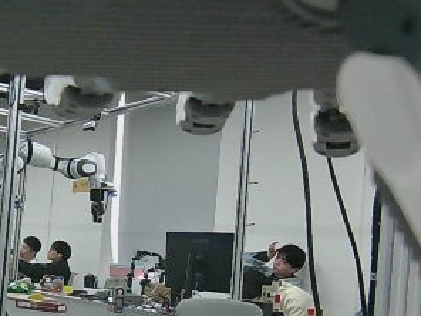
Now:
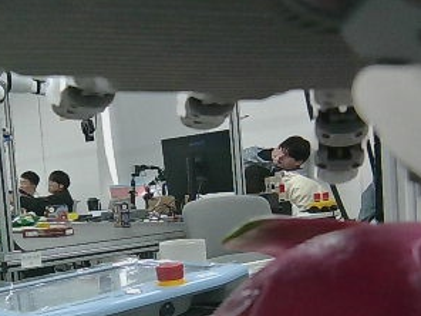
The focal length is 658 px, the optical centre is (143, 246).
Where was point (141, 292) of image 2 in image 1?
out of view
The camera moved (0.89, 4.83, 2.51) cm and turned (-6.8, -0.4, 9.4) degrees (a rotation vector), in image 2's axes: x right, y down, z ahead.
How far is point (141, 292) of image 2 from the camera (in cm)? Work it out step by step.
Same point in image 1: out of view, so can't triangulate
Estimated depth ≈ 63.8 cm
